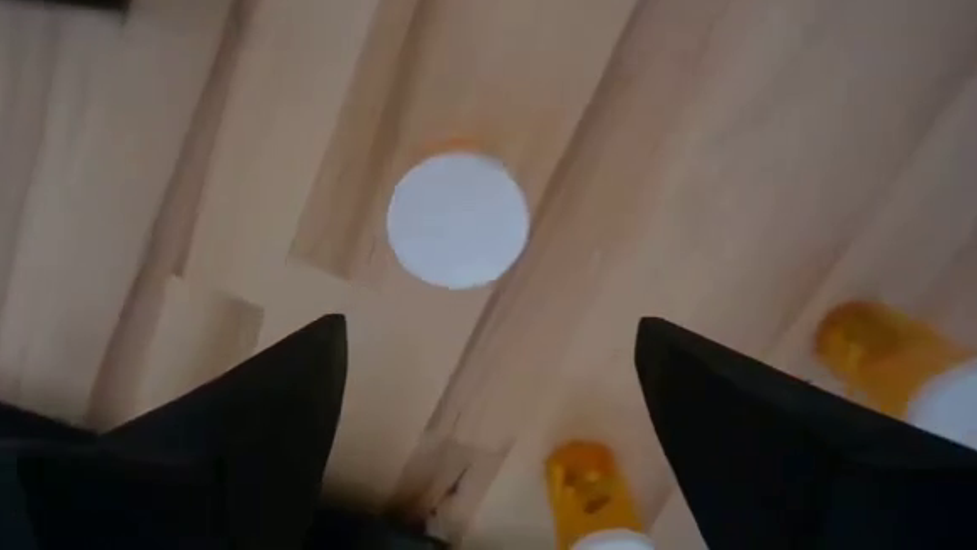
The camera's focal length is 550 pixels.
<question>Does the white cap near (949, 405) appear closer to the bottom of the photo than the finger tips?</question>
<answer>yes</answer>
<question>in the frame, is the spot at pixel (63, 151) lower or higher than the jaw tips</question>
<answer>higher</answer>
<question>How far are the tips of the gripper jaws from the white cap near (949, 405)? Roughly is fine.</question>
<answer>approx. 20 centimeters</answer>
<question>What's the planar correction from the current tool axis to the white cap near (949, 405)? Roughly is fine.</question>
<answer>17 centimeters right and 7 centimeters down</answer>
